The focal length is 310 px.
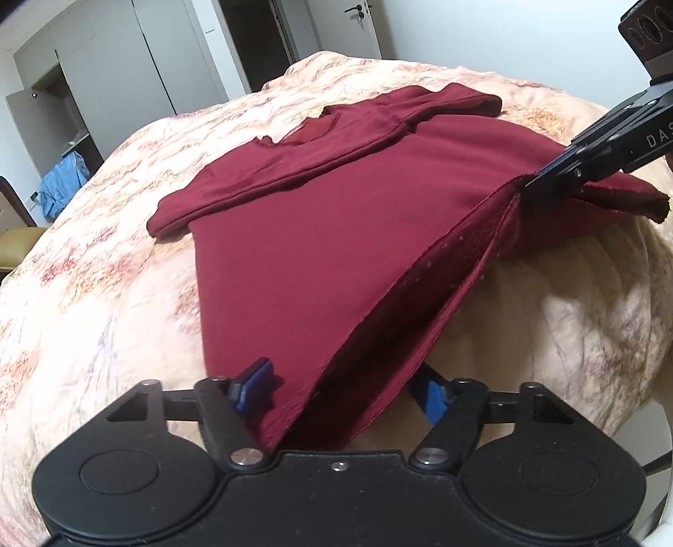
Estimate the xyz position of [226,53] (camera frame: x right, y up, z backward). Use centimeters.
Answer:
(-102.4, 210.8, -208.6)

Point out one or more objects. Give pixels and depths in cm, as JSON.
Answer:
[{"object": "white wardrobe", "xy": [122, 80], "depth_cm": 179.7}]

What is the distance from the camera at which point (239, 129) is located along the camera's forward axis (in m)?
0.707

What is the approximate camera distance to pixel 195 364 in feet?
0.633

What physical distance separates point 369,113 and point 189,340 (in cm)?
39.3

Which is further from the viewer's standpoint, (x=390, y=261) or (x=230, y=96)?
(x=230, y=96)

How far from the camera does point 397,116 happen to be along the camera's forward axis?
37.9 cm

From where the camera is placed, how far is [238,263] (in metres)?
0.251

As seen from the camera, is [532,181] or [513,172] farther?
[513,172]

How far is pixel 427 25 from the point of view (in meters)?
1.612

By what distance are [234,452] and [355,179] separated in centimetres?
29.1

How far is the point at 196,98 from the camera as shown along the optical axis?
2.231 meters

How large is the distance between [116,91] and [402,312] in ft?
10.383

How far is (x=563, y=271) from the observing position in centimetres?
18.3

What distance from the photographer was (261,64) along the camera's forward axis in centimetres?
330.2

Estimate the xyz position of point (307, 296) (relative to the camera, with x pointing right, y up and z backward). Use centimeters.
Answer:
(-2.2, -0.4, -20.6)

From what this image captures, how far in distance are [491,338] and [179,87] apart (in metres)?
3.055

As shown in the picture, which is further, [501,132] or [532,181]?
[501,132]
